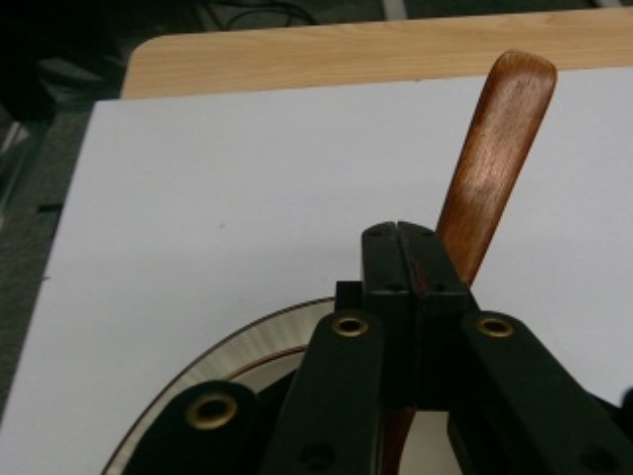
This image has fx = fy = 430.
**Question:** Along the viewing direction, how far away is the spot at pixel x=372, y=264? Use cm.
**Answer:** 9.2

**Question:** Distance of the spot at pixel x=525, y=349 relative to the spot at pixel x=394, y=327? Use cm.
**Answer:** 2.5

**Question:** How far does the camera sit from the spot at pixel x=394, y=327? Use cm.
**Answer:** 8.2

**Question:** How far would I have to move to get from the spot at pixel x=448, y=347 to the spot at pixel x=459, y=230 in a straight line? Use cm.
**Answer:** 3.0

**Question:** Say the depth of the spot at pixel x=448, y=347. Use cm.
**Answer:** 8.0

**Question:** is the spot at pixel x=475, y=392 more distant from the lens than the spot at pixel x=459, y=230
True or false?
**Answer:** false

